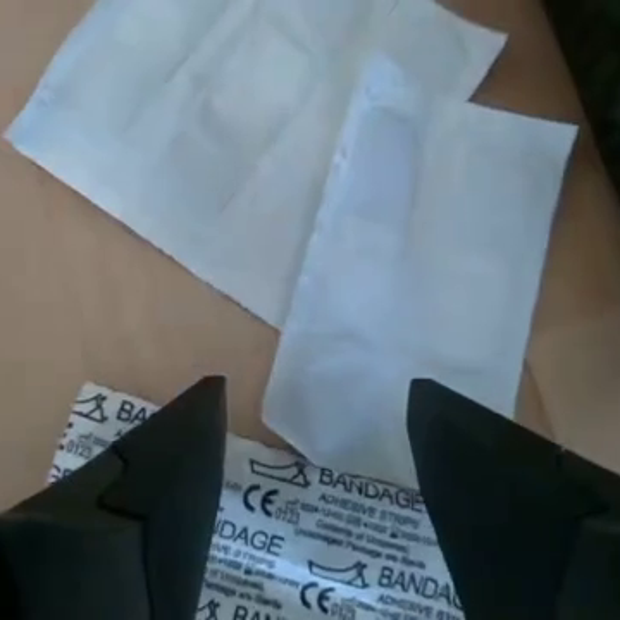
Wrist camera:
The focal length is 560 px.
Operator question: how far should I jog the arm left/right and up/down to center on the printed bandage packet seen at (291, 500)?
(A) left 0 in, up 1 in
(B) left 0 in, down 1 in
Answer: (B)
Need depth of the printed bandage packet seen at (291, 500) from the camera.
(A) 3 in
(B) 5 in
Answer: (B)
